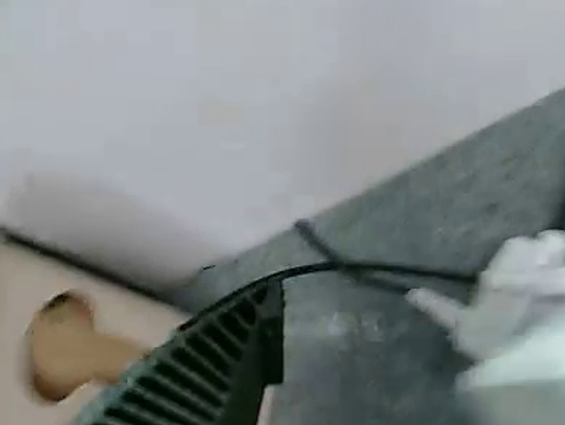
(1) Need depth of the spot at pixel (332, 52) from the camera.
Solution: 28.1 cm
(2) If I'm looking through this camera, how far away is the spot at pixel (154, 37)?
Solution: 28.4 cm
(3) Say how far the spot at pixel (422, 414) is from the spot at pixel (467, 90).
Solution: 14.1 cm
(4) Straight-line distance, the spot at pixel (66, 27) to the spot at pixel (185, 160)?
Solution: 9.4 cm
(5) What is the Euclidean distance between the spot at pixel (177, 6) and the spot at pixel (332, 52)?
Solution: 6.7 cm
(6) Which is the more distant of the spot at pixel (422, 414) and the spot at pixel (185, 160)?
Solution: The spot at pixel (185, 160)
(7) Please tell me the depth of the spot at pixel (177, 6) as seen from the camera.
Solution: 26.9 cm
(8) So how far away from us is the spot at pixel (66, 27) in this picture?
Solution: 28.4 cm
